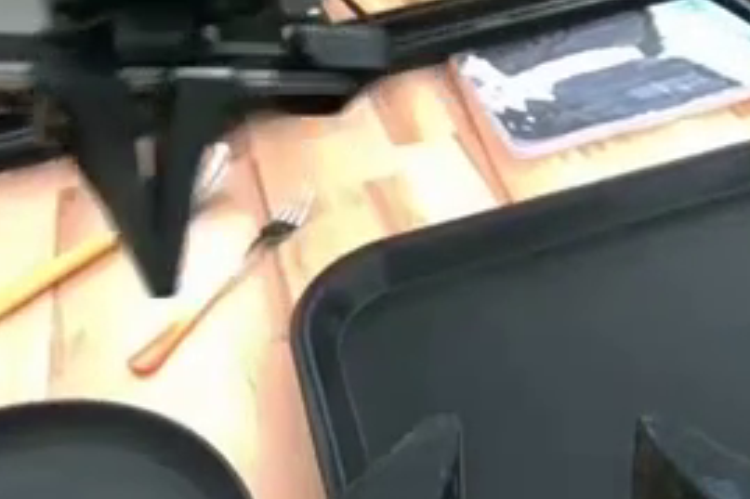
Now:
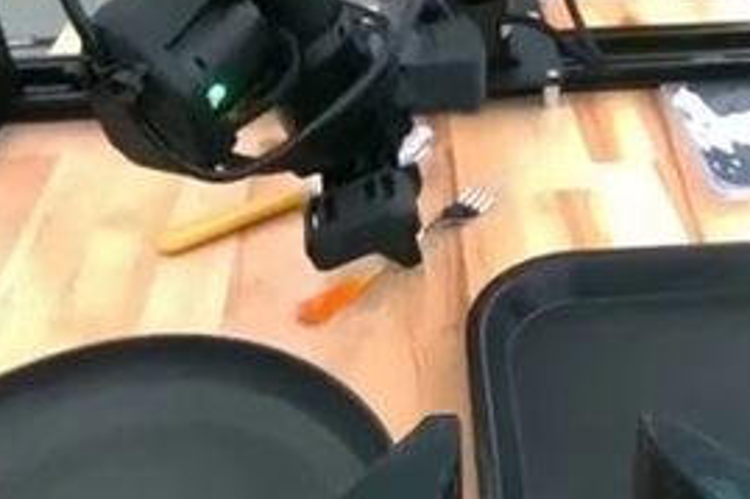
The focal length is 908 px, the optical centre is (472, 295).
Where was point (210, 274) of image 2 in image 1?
[29, 339]
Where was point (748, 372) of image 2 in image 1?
[569, 318]
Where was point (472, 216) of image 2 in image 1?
[290, 230]
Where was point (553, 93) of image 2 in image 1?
[347, 85]
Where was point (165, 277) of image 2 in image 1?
out of view
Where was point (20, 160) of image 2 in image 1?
out of view
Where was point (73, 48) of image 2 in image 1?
out of view
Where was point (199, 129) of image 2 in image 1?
moved
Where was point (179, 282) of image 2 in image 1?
out of view
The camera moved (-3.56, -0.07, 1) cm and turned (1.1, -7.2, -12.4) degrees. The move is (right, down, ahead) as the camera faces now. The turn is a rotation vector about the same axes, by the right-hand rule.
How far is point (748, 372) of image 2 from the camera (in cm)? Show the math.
In image 1: (569, 318)
Lens distortion: small
Without the rotation = (569, 318) rotated by (-1.1, 7.2, 12.4) degrees = (676, 369)
Shift in x = 676 - 748 = -72 px
Pixels from centre = 676 - 472 = 204 px
Depth = (focal length × move right - pixels from centre × move ahead) / shift = (908 × (-3.56) - 204 × 1) / (-72) = (-3232.48 - 204) / (-72) = -3436.48 / (-72) = 47.7 cm
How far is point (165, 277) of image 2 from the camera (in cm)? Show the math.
In image 1: out of view, so can't triangulate
Depth by eye ≈ 54.5 cm
